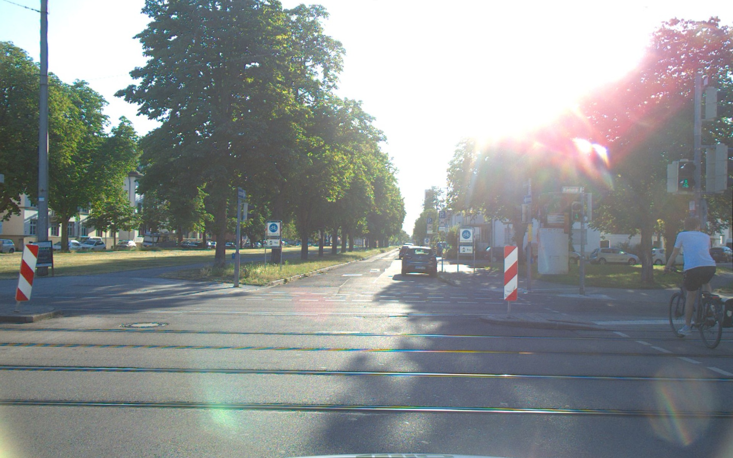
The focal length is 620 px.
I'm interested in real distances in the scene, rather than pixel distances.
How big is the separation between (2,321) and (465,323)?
8175 mm

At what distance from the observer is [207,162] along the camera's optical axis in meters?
24.5

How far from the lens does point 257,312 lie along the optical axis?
13449mm

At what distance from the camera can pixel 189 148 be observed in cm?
2396

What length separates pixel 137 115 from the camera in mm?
26275

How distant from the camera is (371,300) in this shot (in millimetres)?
16579

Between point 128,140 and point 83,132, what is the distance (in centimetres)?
534

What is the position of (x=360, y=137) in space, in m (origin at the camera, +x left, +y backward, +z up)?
(0.70, -34.87, 4.75)

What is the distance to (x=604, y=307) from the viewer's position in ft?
51.9

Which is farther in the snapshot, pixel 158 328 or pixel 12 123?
pixel 12 123

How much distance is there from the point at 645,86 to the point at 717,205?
23.1 metres

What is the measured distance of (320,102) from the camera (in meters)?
35.6

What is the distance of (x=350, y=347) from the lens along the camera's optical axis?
8.74 m

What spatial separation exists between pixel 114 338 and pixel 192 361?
8.21 feet

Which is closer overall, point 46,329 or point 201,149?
point 46,329

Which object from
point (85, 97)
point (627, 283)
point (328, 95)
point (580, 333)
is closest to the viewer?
point (580, 333)

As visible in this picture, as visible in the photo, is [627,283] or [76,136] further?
[76,136]

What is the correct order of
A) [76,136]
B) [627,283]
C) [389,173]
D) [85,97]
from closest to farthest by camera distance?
[627,283], [76,136], [85,97], [389,173]

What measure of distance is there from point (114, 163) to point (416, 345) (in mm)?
54114

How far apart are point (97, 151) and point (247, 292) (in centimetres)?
4698

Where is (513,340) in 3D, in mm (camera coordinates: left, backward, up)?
(-2171, -9498, -1688)

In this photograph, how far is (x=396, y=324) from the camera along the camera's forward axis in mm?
11040

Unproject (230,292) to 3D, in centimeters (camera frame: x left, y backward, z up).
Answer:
(440, -1907, -199)
